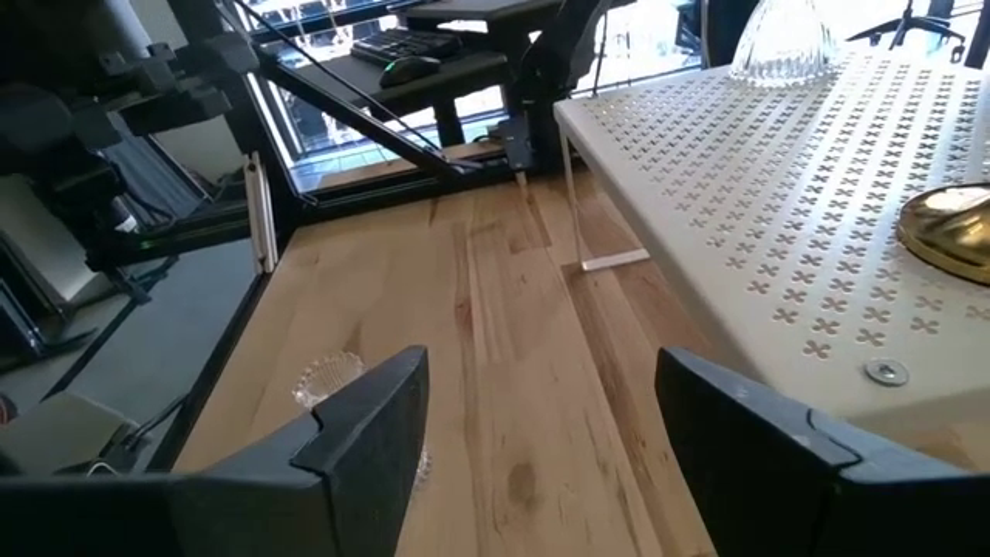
Prompt: What is the remaining forward travel for the fingers to reach the gold holder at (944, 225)? Give it in inches. A rough figure will do. Number only.
Response: 3

Prompt: The gold holder: left or right of the hand?
Response: right

